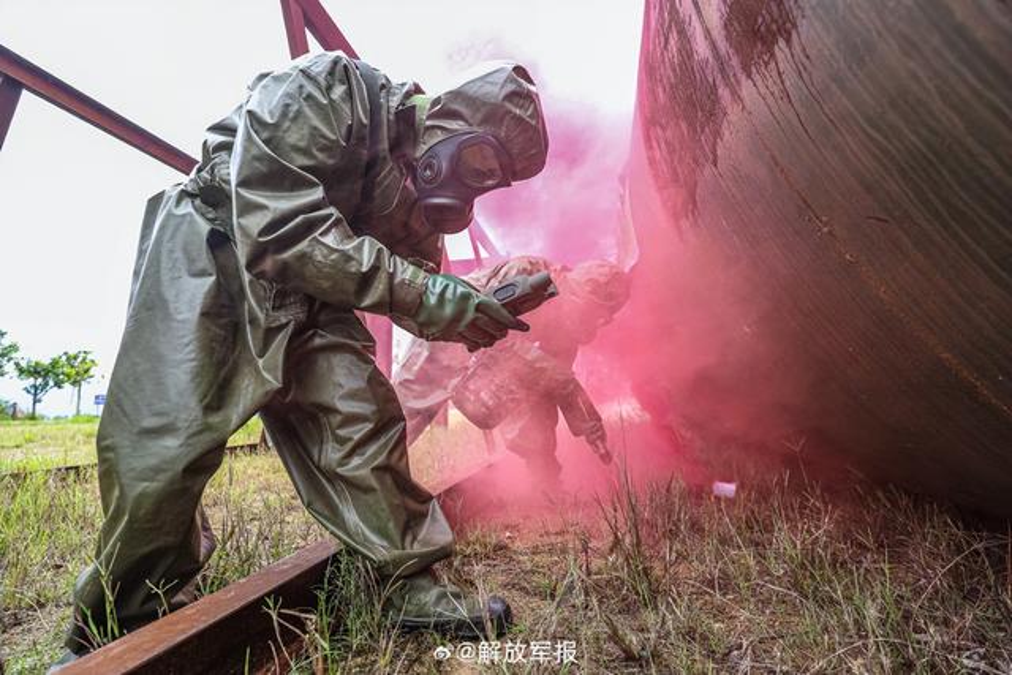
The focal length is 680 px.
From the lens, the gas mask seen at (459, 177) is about 147.2 centimetres away.
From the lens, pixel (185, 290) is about 126.9 centimetres away.
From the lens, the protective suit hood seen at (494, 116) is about 149.5 centimetres away.
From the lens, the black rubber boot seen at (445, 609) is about 126.9 centimetres away.
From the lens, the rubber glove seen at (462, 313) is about 125.6 centimetres away.
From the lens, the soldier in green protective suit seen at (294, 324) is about 129.4 centimetres away.
